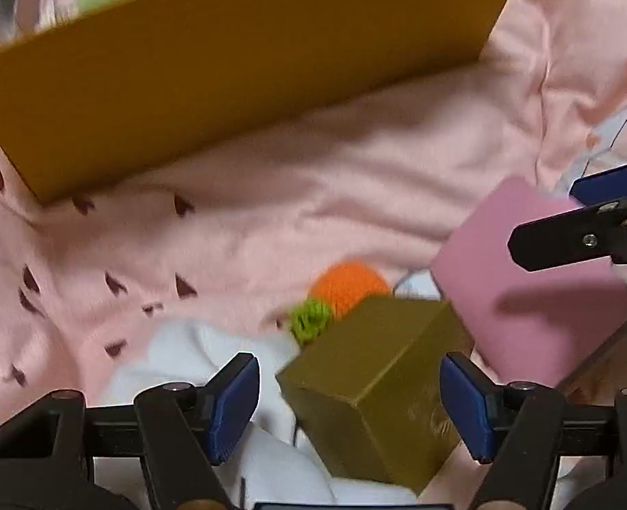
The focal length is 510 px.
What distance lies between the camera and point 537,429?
0.08m

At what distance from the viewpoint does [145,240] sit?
25.5 cm

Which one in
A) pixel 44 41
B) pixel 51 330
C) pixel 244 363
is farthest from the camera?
pixel 51 330

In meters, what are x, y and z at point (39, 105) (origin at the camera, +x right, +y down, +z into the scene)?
(-0.118, -0.062, 0.189)

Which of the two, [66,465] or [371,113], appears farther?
[371,113]

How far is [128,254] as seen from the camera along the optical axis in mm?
252

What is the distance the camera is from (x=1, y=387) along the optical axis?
0.478 feet

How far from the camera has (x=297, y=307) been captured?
0.762 ft

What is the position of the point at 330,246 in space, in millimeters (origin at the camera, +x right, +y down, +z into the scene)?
(9, -4, 268)

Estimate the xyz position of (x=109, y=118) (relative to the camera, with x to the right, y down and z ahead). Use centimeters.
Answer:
(-9.6, -6.3, 21.9)

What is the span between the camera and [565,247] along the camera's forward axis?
16.3cm

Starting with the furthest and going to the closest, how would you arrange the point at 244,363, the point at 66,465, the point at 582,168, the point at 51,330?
the point at 582,168 > the point at 51,330 > the point at 244,363 > the point at 66,465

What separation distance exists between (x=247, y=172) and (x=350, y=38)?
3.52 inches

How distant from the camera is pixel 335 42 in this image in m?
0.24

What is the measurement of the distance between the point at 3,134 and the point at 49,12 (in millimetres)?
70

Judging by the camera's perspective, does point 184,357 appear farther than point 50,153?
No

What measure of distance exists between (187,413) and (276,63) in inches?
7.43

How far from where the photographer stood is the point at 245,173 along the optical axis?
271mm

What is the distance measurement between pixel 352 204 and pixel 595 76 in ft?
0.58

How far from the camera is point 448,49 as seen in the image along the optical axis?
0.29 m

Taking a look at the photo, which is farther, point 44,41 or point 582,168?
point 582,168

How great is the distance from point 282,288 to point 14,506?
202 mm

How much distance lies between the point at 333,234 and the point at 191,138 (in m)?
0.09
